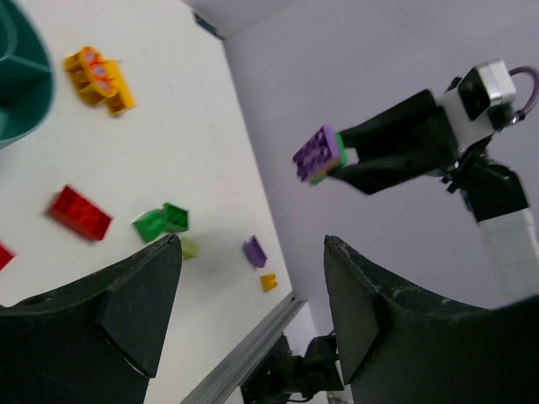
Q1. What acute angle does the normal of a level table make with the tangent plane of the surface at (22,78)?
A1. About 3 deg

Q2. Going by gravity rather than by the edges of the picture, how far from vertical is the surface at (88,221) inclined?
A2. About 82 deg

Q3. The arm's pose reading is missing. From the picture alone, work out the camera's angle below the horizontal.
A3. About 23 deg

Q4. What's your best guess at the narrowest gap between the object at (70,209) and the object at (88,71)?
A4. About 12.8 cm

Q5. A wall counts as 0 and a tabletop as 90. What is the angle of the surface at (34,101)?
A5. About 4 deg

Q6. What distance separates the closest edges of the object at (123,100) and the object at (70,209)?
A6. About 14.2 cm

